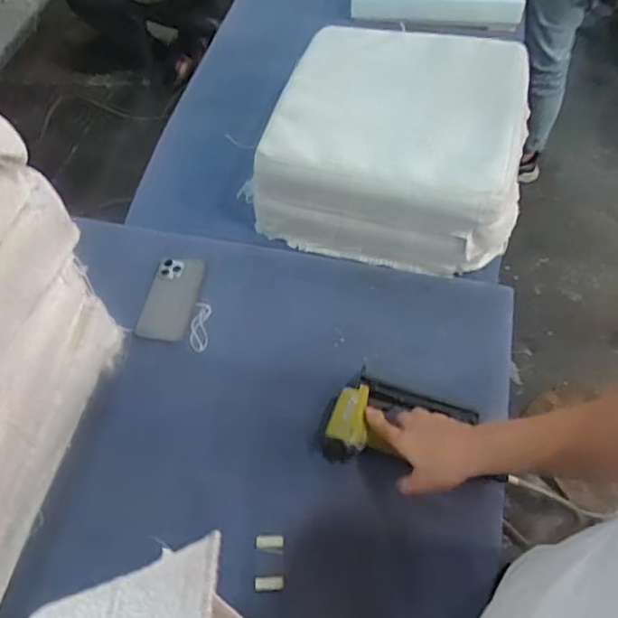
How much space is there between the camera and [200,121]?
1325 mm

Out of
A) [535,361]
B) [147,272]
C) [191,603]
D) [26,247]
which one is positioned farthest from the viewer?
[535,361]

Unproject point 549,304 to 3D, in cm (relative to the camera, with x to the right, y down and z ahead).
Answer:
(81.9, -1.7, 193.9)

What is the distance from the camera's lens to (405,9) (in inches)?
58.47

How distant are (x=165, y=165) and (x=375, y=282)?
0.66 m

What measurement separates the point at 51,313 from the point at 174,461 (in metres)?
0.29

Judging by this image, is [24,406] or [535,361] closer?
[24,406]

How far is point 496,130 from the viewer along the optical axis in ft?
3.67

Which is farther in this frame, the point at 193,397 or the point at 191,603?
the point at 193,397

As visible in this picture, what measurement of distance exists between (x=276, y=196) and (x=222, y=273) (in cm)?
17.2

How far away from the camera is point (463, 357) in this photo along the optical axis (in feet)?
2.97

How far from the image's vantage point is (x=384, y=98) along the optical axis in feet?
3.35

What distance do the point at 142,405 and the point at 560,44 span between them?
1.59 metres

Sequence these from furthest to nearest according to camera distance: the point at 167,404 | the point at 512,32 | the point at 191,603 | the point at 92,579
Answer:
1. the point at 512,32
2. the point at 167,404
3. the point at 92,579
4. the point at 191,603

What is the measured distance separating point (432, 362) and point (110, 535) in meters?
0.53

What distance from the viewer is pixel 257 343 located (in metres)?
0.94

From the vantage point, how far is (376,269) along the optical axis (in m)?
1.02

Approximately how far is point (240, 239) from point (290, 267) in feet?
0.44

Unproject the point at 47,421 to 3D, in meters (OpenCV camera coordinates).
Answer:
(-0.324, 0.139, 0.706)

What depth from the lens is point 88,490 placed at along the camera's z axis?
80.3cm

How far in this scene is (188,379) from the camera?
35.65 inches

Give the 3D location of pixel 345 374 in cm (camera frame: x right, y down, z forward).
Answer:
(5.8, 10.4, 90.6)

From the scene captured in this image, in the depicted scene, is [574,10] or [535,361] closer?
[574,10]
